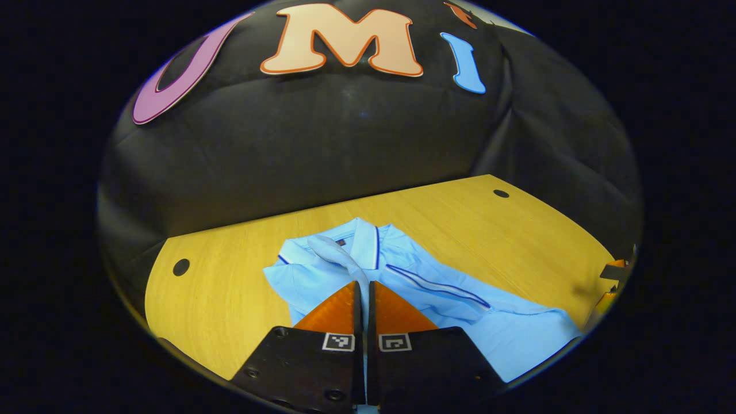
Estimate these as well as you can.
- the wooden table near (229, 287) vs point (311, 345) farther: The wooden table near (229, 287)
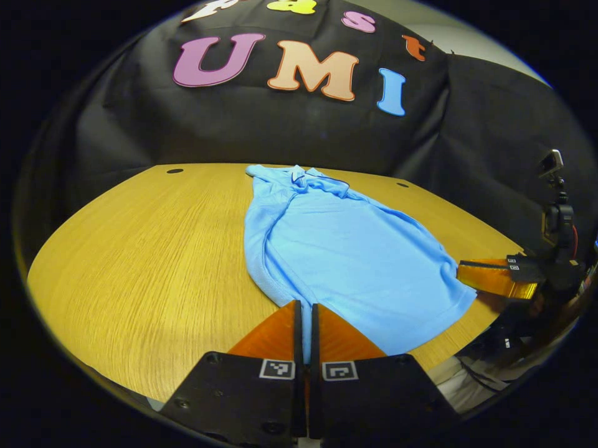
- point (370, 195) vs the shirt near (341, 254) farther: Point (370, 195)
